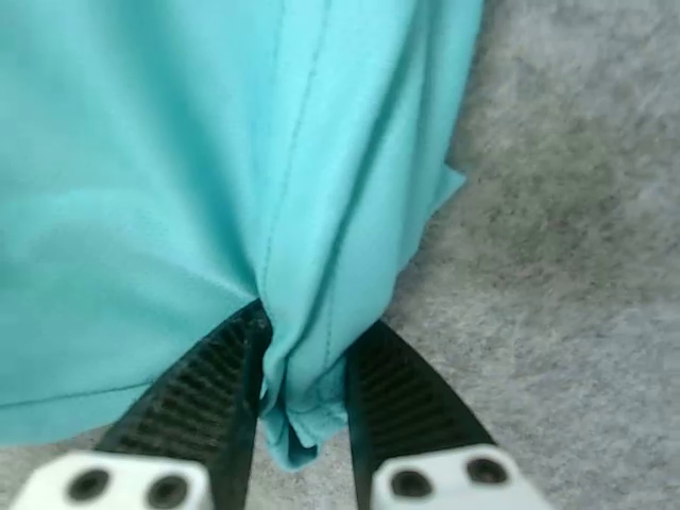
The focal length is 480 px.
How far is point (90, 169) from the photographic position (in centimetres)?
11.5

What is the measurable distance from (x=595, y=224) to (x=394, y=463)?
2.78 inches

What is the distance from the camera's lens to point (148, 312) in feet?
0.44

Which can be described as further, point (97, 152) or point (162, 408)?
point (97, 152)

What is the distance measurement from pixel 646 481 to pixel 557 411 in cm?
5.0

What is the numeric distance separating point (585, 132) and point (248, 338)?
85mm

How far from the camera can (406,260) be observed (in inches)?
4.42

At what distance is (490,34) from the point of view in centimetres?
8.9

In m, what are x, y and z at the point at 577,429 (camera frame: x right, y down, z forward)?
(0.072, 0.054, 0.144)

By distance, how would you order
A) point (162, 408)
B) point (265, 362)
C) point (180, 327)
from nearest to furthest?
1. point (162, 408)
2. point (265, 362)
3. point (180, 327)

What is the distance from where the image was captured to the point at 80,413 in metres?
0.15

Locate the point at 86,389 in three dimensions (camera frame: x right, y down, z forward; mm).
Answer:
(-74, 42, 146)

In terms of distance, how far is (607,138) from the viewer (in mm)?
99

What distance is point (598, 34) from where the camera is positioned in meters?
0.09

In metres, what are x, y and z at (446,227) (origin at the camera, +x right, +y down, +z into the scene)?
(0.026, -0.005, 0.110)

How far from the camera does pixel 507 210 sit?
0.353ft

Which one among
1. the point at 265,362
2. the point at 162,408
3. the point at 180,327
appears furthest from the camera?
the point at 180,327

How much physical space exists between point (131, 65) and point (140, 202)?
32mm

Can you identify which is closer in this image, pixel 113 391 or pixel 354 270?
pixel 354 270

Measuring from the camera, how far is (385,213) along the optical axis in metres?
0.10

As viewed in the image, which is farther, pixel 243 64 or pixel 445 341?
pixel 445 341

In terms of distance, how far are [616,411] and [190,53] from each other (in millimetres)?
147
